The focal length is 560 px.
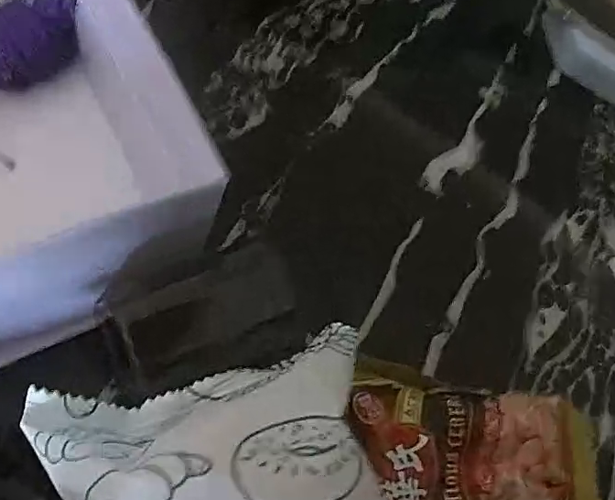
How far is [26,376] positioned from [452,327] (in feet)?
0.576

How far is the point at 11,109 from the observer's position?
8.12 inches

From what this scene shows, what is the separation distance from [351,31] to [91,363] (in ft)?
0.791

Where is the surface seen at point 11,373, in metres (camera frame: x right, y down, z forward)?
(-0.100, 0.038, 0.169)

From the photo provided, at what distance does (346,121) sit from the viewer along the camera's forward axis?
0.923 ft

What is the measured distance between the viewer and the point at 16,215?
18.5 centimetres

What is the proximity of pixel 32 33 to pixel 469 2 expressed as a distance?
0.304 metres

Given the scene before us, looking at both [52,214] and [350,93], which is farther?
[350,93]

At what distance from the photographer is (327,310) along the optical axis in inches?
8.92

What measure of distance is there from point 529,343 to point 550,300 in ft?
0.103

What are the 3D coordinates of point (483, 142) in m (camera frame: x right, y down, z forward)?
(0.100, -0.064, 0.308)

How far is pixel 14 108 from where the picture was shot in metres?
0.207

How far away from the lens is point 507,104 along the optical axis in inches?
13.12

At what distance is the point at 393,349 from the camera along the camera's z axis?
0.229 meters

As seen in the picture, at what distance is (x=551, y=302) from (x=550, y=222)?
5.1cm

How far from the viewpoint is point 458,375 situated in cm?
23.3

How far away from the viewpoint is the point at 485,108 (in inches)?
12.75

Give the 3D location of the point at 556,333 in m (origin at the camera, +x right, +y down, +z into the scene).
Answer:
(0.126, 0.036, 0.262)
